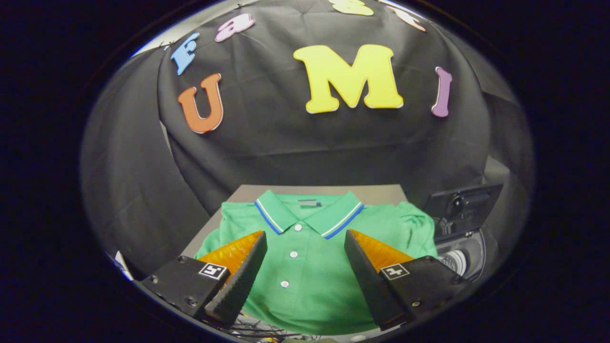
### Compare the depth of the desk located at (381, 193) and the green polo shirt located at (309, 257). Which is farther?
desk

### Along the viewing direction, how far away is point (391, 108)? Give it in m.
0.469

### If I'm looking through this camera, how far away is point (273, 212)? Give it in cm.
22.5

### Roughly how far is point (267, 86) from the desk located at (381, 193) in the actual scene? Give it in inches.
21.2

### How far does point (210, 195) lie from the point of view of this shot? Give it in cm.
77.6

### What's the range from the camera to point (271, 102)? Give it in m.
0.501

